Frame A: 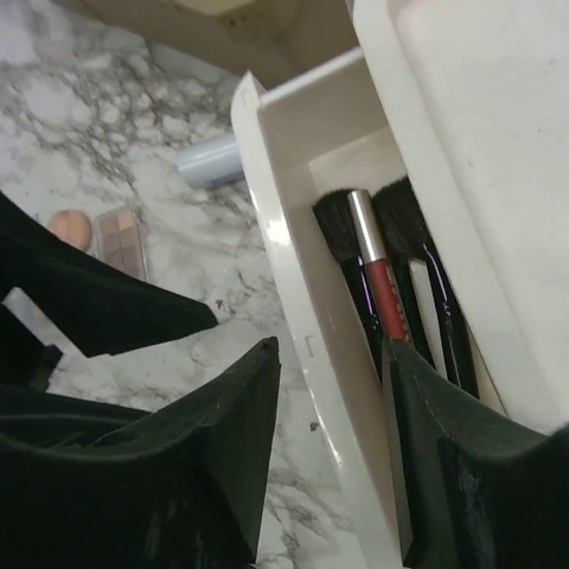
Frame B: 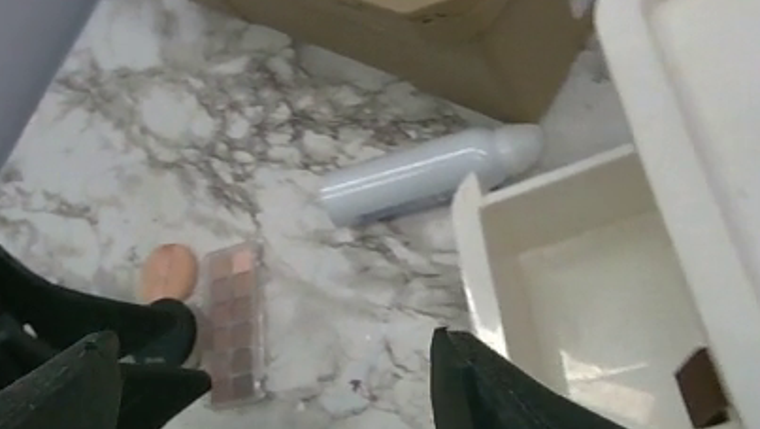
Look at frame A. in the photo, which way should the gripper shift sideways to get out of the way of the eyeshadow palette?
right
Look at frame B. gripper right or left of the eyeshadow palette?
right
